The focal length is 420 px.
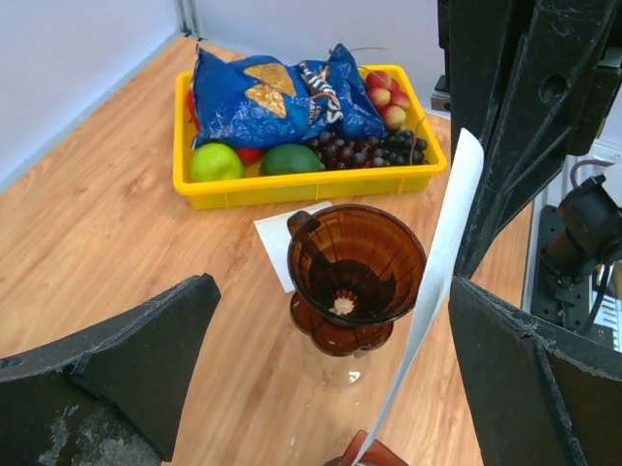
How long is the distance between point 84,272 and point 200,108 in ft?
0.838

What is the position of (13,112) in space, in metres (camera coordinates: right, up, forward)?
(-0.411, 0.167, 0.596)

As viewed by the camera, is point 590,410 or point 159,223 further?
point 159,223

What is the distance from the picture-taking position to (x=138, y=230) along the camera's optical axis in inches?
22.36

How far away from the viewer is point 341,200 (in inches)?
24.16

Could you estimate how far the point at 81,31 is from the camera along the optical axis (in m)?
0.656

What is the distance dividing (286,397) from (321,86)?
416mm

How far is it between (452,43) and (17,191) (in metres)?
0.638

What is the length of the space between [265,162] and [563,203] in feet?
1.263

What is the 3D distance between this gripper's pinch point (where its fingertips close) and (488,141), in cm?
8.0

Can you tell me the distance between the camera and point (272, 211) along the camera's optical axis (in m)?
0.597

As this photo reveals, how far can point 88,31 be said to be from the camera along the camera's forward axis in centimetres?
66.8

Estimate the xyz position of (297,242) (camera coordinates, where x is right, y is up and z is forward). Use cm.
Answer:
(-1.0, -0.7, 32.6)

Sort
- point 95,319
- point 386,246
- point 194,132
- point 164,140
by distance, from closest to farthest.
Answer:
point 386,246, point 95,319, point 194,132, point 164,140

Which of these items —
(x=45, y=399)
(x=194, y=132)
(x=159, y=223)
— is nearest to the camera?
(x=45, y=399)

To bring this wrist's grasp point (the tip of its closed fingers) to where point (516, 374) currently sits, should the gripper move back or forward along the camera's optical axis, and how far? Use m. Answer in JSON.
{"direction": "back", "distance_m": 0.057}

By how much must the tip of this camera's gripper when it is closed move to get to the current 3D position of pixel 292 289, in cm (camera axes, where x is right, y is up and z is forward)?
(-2.9, -5.3, 38.0)

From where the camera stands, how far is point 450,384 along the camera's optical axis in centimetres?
46.9

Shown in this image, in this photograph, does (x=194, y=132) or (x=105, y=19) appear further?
(x=105, y=19)

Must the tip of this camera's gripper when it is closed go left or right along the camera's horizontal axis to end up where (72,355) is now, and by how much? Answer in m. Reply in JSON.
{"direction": "left", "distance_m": 0.051}

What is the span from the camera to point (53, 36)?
2.017 ft

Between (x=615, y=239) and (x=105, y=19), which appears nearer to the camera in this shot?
(x=615, y=239)

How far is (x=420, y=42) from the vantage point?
2.368ft

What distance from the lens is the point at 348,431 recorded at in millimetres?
436

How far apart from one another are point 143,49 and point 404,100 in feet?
1.621

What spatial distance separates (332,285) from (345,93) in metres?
0.354

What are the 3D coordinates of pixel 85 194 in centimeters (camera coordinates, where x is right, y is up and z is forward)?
(-31.4, 5.3, 59.8)
